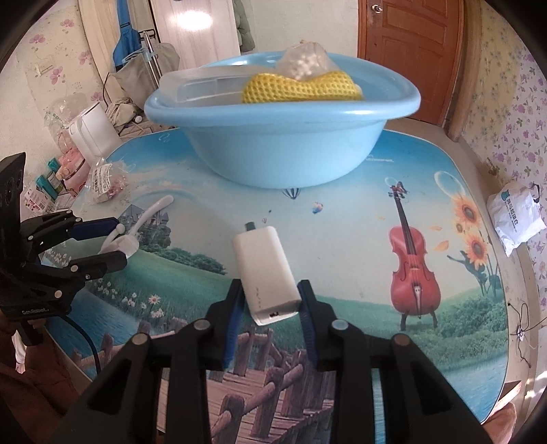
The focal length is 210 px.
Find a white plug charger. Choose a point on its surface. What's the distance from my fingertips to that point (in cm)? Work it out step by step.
Where the fingertips would meet: pixel (272, 288), depth ≈ 12.9 cm
White plug charger: pixel (272, 295), depth ≈ 10.9 cm
Forward = object depth − fingertip depth = 10.9 − 12.9 = -2.0 cm
Right of the fingertips ≈ 0.0 cm
Down from the fingertips ≈ -0.2 cm
Straight-line distance = √(forward² + right² + down²) = √((-2.0)² + 0.0² + (-0.2)²) = 2.0 cm
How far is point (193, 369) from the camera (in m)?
0.054
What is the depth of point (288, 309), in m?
0.106
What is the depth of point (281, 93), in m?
0.101
